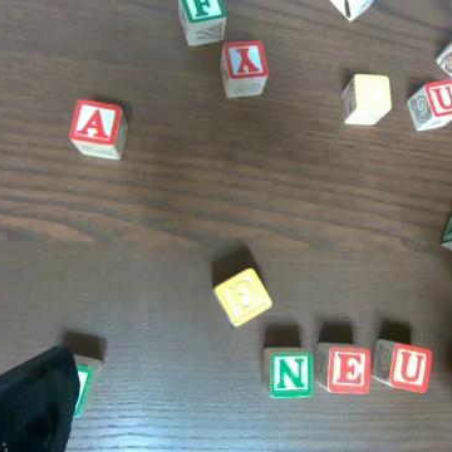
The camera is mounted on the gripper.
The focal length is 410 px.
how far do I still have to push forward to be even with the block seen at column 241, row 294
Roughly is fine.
approximately 16 centimetres
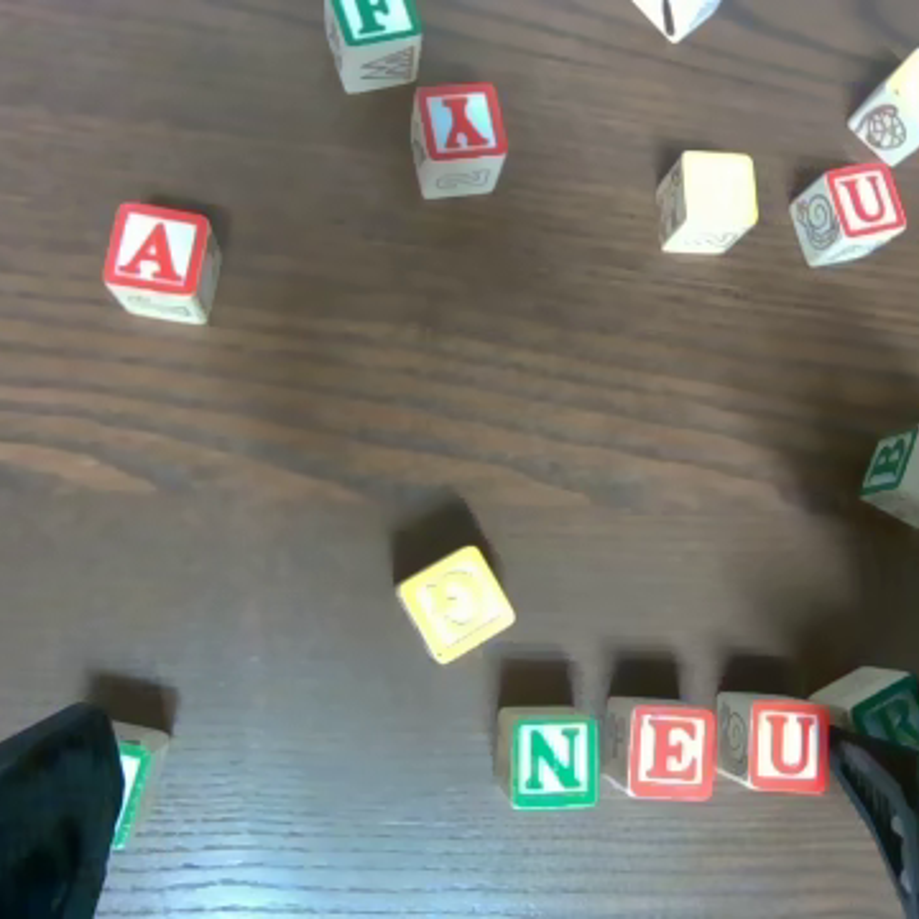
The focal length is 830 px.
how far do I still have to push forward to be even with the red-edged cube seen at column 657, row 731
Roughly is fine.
approximately 14 centimetres
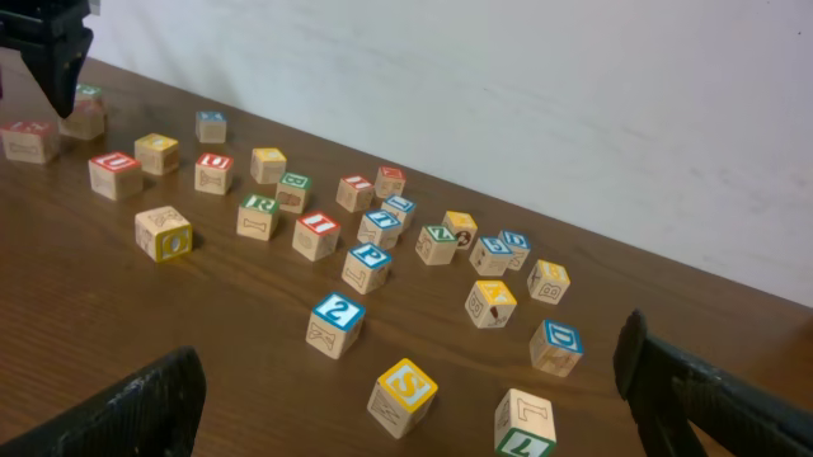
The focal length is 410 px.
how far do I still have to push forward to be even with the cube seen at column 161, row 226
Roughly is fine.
approximately 21 centimetres
